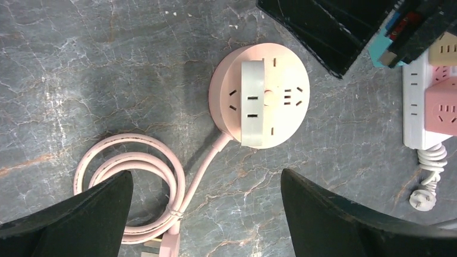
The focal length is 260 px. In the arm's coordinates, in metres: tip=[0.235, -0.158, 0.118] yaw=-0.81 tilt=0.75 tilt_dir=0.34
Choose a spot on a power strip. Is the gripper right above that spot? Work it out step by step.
Power strip: pixel (421, 139)
Going straight down, the gripper lands at: (166, 140)
Error right in the picture ~ 0.349 m
Error up in the picture ~ -0.021 m
Picture right, in the arm's axes = (cos(yaw), sin(yaw)) = (cos(-0.81), sin(-0.81)) = (0.689, -0.724)
Picture up, in the arm's axes = (-sin(yaw), cos(yaw)) = (0.724, 0.689)
Move = error right * picture right + error up * picture up = 0.349 * (0.689, -0.724) + (-0.021) * (0.724, 0.689) = (0.225, -0.267) m
Target = tip + move = (0.235, -0.158) + (0.225, -0.267) = (0.460, -0.425) m
Length of the move = sqrt(0.225**2 + (-0.267)**2) = 0.349 m
Lined up (within 0.02 m)? 0.349 >= 0.02, so no
